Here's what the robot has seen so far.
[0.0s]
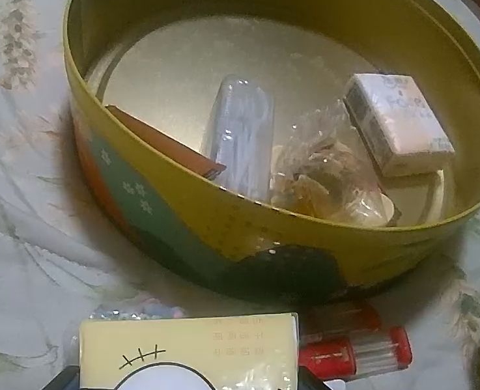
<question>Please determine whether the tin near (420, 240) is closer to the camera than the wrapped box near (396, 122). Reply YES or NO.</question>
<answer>YES.</answer>
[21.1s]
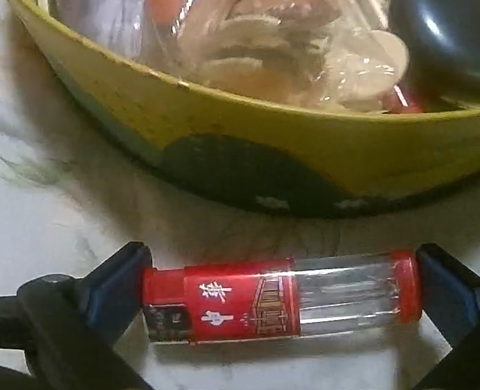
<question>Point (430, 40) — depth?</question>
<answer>163 mm.</answer>
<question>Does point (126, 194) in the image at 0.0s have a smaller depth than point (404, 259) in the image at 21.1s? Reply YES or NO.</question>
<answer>NO.</answer>
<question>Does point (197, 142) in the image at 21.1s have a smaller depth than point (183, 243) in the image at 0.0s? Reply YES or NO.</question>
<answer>YES.</answer>
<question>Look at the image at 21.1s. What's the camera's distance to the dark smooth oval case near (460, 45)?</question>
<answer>162 mm.</answer>
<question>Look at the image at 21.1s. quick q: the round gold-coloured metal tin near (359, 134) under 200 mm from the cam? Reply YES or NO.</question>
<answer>YES.</answer>
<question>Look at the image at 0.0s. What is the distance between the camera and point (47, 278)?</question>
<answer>224 mm.</answer>
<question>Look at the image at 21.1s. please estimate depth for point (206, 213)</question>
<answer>184 mm.</answer>
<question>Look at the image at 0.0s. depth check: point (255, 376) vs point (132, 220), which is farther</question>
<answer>Point (132, 220).</answer>
